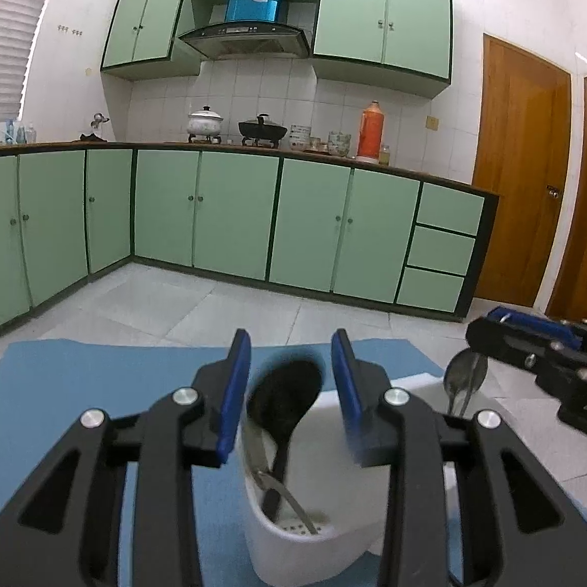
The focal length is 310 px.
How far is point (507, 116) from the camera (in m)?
1.700
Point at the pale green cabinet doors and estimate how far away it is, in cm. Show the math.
Location: (234, 214)
Edges: (226, 273), (240, 155)
Span in pixels = √((240 - 226)² + (273 - 155)²) = 119 px
True span ≈ 68.3 cm
Distance from the camera = focal length · true span / span in pixels = 310 · 68.3 / 119 = 177.9 cm
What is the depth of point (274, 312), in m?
1.579
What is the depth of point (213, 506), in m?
0.175
